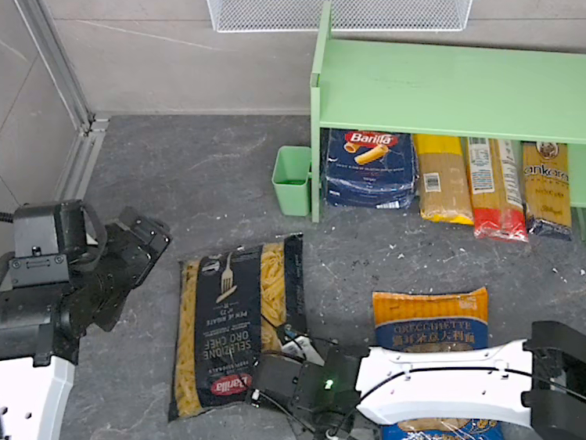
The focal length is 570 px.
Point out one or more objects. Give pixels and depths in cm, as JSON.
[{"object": "blue Barilla rigatoni box", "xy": [373, 168], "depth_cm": 90.0}, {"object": "yellow spaghetti bag", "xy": [442, 160], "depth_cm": 95.5}, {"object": "small green cup", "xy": [291, 174], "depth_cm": 109.0}]
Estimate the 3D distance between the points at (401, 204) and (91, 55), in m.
0.70
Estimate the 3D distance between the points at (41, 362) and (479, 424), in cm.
58.9
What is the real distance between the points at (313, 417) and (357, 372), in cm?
10.5
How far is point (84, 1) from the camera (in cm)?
105.1
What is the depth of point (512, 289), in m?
0.97
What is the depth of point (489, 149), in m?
0.97
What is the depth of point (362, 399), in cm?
55.7
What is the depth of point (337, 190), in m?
0.89
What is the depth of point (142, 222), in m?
0.65
